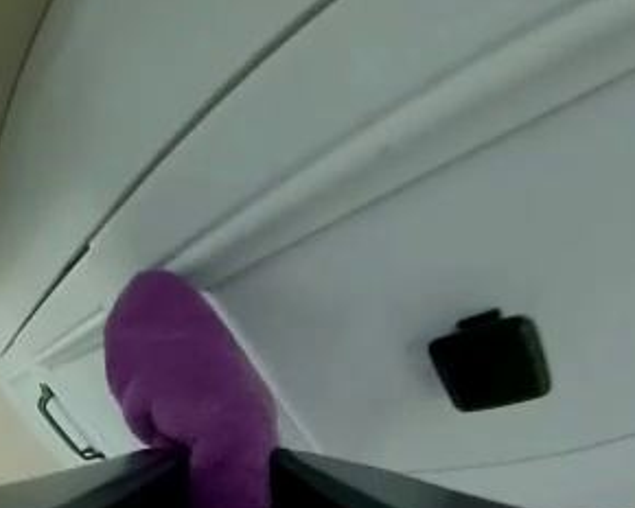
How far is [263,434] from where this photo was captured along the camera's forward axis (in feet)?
0.304

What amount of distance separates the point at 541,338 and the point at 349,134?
0.275ft

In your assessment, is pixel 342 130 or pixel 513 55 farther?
pixel 342 130

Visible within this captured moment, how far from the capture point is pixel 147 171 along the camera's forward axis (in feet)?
0.376

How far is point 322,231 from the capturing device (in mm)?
106

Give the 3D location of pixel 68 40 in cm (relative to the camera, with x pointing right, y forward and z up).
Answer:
(-9.6, 10.0, 9.2)

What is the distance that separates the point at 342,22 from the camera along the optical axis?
0.077m

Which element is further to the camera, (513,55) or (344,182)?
(344,182)

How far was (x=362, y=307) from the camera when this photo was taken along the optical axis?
0.371 ft

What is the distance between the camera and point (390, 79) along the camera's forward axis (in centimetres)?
7.9

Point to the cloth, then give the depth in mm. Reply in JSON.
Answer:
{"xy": [195, 454], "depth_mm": 84}

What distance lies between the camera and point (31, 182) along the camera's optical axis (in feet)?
0.467

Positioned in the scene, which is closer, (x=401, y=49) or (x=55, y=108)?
(x=401, y=49)

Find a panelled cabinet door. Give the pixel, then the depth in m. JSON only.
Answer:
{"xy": [533, 149], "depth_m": 0.079}

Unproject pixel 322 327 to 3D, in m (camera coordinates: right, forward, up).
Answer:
(0.002, 0.122, -0.027)

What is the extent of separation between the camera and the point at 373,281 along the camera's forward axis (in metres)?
0.108

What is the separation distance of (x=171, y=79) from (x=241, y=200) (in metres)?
0.047

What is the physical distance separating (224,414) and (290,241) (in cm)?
5.9

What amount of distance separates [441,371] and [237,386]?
0.221 feet
